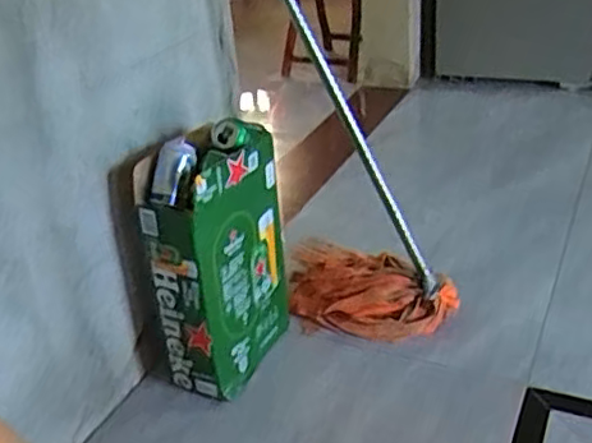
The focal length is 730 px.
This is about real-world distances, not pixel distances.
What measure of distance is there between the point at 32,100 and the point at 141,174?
0.237 metres

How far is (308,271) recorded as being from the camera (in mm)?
1687

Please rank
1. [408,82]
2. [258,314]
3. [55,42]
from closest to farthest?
[55,42] < [258,314] < [408,82]

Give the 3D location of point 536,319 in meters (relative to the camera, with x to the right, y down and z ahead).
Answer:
(0.517, 0.212, 1.559)

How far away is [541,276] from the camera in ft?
5.671

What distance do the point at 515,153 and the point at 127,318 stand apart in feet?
4.338

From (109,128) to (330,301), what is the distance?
62.2 centimetres

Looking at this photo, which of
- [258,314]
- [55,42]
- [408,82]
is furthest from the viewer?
[408,82]

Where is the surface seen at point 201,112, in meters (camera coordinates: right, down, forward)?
(-0.188, -0.216, 1.444)

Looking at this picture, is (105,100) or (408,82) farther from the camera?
(408,82)

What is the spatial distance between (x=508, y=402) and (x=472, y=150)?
1065mm

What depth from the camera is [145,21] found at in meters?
1.274

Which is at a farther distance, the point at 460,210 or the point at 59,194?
the point at 460,210

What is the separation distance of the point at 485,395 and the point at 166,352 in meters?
0.607

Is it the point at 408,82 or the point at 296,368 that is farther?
the point at 408,82

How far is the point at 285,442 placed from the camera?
128.0cm

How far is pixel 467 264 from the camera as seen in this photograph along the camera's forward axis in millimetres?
1789

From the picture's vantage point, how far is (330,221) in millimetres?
1997

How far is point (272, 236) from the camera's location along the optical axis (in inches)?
56.23

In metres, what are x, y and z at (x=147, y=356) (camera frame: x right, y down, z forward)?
(-0.292, 0.267, 1.430)

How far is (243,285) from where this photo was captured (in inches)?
53.40

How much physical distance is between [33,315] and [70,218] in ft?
0.548

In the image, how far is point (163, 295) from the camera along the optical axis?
1311mm
